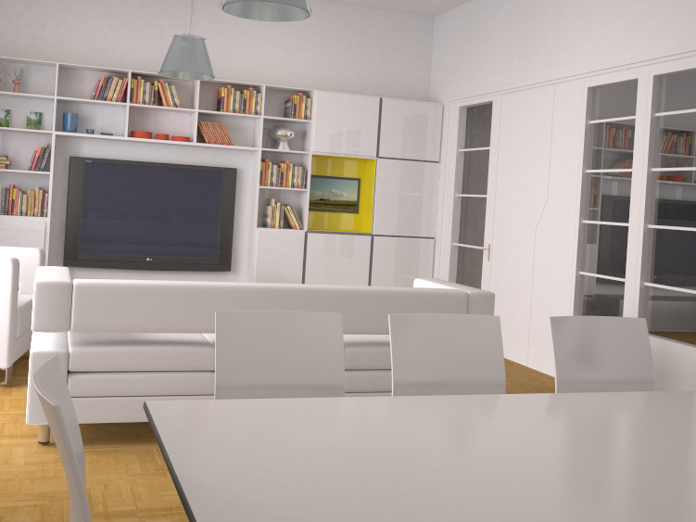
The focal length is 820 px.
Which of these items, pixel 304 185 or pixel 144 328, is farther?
pixel 304 185

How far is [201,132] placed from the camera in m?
8.16

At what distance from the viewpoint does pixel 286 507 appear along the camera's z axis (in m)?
1.68

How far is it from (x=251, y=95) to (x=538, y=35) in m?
2.91

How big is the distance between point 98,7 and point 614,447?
7.21 meters

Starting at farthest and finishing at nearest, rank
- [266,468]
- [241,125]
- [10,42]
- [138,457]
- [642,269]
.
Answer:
[241,125]
[10,42]
[642,269]
[138,457]
[266,468]

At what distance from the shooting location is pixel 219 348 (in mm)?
2868

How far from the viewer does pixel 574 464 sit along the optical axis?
210 centimetres

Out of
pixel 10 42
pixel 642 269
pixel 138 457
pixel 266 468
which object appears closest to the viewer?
pixel 266 468

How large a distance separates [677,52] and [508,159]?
2.27 meters

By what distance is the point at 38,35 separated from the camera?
308 inches

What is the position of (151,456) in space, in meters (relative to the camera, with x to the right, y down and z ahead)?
(-0.99, 0.98, 4.18)

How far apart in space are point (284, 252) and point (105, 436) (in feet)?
13.7

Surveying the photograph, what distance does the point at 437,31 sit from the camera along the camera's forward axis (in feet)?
29.9

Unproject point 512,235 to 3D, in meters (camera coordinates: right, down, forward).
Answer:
(1.51, -0.23, 7.55)

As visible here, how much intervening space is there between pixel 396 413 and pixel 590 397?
0.80 meters

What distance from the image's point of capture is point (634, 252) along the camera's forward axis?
6.01 metres

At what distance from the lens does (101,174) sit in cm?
799

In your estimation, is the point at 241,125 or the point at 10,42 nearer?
the point at 10,42

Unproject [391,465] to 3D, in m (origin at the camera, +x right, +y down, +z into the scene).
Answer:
(0.10, 0.48, 1.99)

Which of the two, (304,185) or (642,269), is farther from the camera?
(304,185)

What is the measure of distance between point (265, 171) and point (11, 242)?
254 centimetres

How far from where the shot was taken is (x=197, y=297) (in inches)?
172
